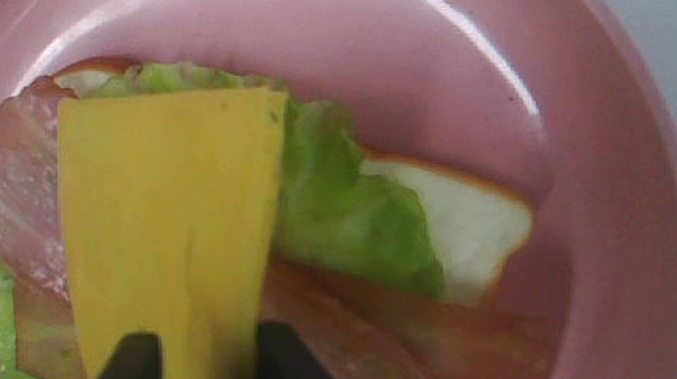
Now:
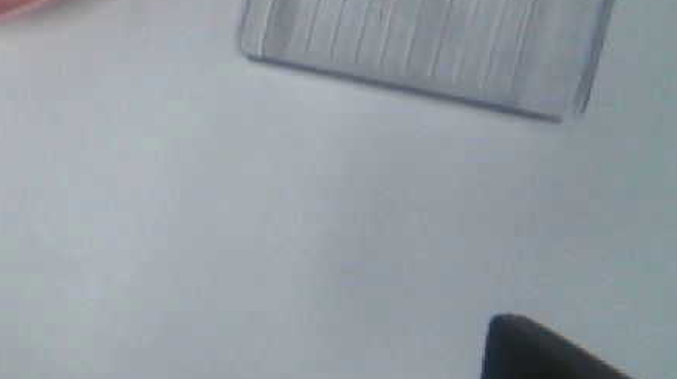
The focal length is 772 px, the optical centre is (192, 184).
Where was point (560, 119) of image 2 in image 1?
out of view
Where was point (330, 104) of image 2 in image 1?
out of view
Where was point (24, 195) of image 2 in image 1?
out of view
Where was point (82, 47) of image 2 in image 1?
out of view
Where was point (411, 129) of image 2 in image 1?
out of view
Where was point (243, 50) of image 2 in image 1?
out of view
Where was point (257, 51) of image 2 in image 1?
out of view
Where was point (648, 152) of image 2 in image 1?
out of view
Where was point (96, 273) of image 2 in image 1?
out of view
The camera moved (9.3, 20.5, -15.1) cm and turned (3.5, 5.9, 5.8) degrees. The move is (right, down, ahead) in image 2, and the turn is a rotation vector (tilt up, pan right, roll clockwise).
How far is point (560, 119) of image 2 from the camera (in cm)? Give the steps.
Same point in image 1: out of view, so can't triangulate
Depth ≈ 33.1 cm
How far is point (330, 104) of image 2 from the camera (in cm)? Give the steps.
Same point in image 1: out of view, so can't triangulate
Depth ≈ 34.4 cm
